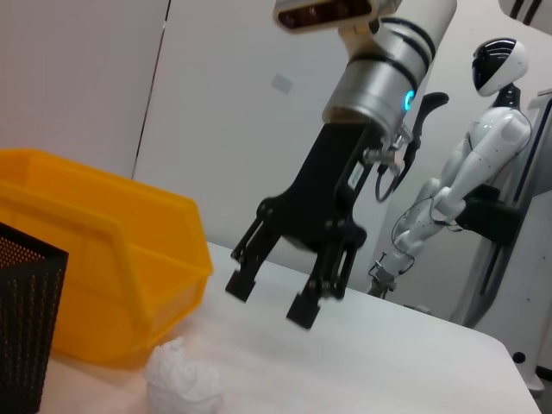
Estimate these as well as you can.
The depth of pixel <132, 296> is 15.0in.
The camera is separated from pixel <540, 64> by 90.1in.
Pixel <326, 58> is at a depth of 30.6in.
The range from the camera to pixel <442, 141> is 94.3in.
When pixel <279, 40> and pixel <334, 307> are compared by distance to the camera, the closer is pixel <334, 307>.
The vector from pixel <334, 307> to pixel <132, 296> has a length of 13.7in.
